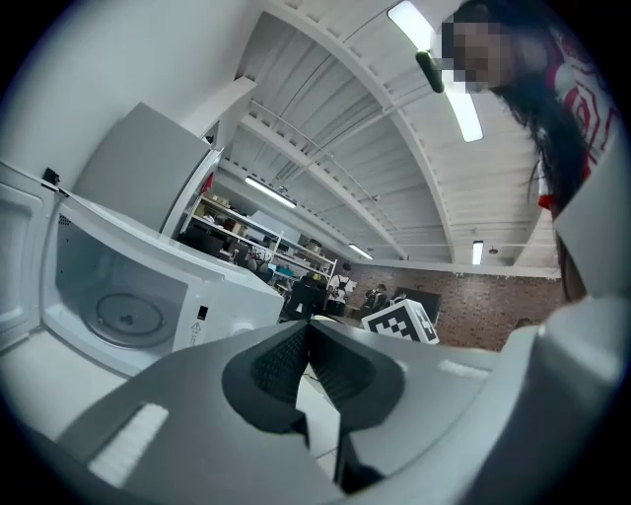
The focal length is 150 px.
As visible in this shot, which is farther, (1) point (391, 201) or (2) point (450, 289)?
(2) point (450, 289)

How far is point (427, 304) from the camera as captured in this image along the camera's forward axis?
2.890 meters

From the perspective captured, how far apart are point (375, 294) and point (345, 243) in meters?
1.709

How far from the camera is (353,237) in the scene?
14.345ft

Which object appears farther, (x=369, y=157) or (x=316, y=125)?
(x=369, y=157)

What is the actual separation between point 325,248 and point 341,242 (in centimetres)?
51.7

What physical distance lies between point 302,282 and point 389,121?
271.4 centimetres

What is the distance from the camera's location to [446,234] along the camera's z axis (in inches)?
90.83

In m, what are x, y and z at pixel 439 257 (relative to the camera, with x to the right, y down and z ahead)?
(3.437, 0.211, 3.363)

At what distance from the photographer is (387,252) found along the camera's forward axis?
163.69 inches

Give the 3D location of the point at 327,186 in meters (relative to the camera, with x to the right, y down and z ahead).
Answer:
(0.258, -1.121, 2.513)

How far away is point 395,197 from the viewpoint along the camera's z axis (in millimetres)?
2412

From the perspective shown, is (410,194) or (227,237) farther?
(227,237)

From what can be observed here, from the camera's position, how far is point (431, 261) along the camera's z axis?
3498mm

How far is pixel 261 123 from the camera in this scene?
175.0cm

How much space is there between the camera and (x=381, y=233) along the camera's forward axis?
3352mm

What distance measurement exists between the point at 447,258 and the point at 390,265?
159.1 cm
